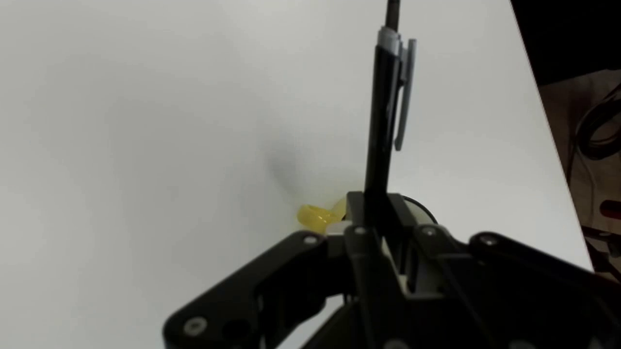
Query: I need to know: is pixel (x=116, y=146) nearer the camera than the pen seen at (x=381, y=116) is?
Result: no
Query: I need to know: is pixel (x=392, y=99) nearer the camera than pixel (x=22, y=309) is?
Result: yes
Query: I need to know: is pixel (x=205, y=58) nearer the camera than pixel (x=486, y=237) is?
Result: no
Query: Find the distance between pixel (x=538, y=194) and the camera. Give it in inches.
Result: 15.5
